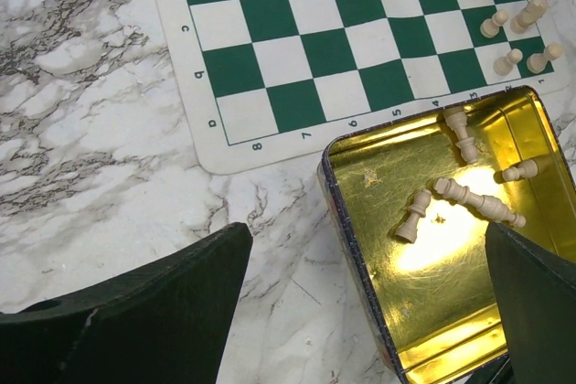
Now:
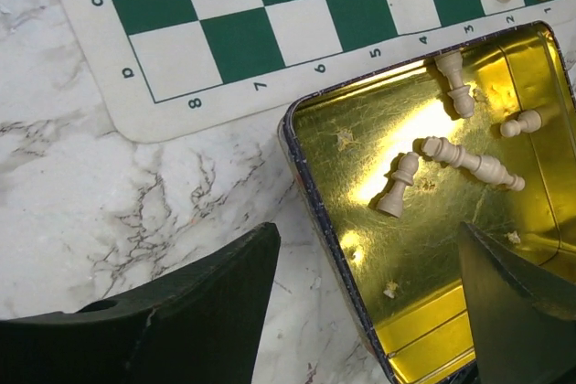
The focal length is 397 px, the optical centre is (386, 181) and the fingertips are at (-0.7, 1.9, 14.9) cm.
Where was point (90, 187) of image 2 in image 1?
[175, 206]
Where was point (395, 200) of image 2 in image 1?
[410, 228]
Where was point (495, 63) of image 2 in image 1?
[496, 122]
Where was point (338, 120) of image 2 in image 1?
[365, 162]
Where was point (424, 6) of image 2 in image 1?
[436, 78]
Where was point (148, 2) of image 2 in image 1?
[232, 75]
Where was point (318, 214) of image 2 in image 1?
[346, 233]
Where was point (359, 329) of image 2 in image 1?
[378, 342]
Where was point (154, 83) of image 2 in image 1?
[229, 131]
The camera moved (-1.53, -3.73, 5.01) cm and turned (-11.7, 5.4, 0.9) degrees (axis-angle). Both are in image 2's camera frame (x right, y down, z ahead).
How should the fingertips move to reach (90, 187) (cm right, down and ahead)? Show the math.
Match in image 1: (175, 206)
Lens distortion: small
Corrected for the turn = (175, 206) rotated by (11.7, -5.4, -0.9) degrees = (122, 127)
Shift in y = 127 - 187 = -60 px
Pixels from centre = 127 - 181 = -54 px
Depth = (focal length × move down - pixels from centre × move ahead) / shift = (397 × (-3.73) - (-54) × 5.01) / (-60) = (-1480.81 - (-270.54)) / (-60) = -1210.27 / (-60) = 20.2 cm
Right of the camera ≈ -15.3 cm
Down from the camera ≈ 0.4 cm
From the fingertips = (right, down, depth) - fingertips = (-15.3, 0.4, 20.2) - (-0.7, 1.9, 14.9) = (-14.6, -1.5, 5.3) cm
Would the fingertips close on that exact spot? no
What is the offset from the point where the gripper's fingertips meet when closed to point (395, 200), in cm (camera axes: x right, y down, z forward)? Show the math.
Match in image 1: (410, 228)
Lens distortion: small
Corrected for the turn = (410, 228) rotated by (11.7, -5.4, -0.9) degrees = (372, 146)
Shift in y = 146 - 200 = -54 px
Pixels from centre = 146 - 181 = -35 px
Depth = (focal length × move down - pixels from centre × move ahead) / shift = (397 × (-3.73) - (-35) × 5.01) / (-54) = (-1480.81 - (-175.35)) / (-54) = -1305.46 / (-54) = 24.2 cm
Right of the camera = (x - centre x) × depth / focal length = (395 - 386) × 24.2 / 397 = 0.5 cm
Down from the camera = (y - centre y) × depth / focal length = (200 - 181) × 24.2 / 397 = 1.2 cm
From the fingertips = (right, down, depth) - fingertips = (0.5, 1.2, 24.2) - (-0.7, 1.9, 14.9) = (1.2, -0.7, 9.3) cm
Would the fingertips close on that exact spot? no
